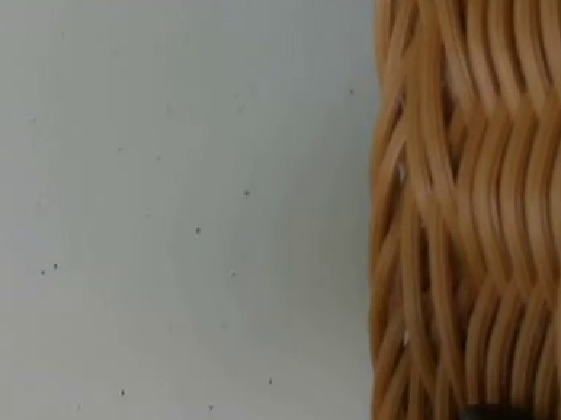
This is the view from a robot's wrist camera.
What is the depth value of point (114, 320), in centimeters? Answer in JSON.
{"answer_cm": 19.2}
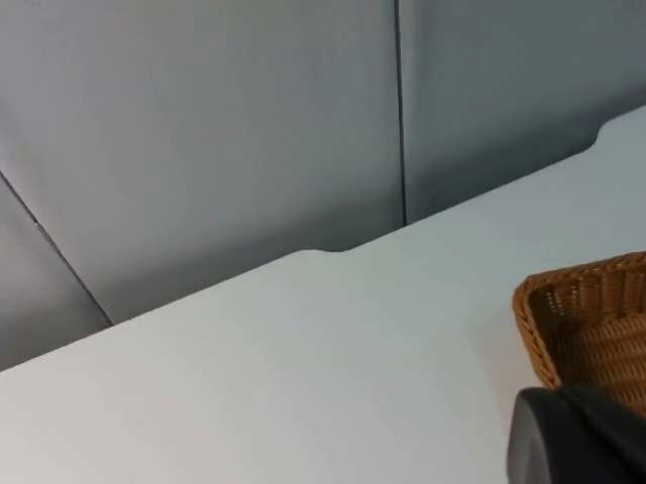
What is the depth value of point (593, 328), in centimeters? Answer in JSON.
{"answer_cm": 60.9}
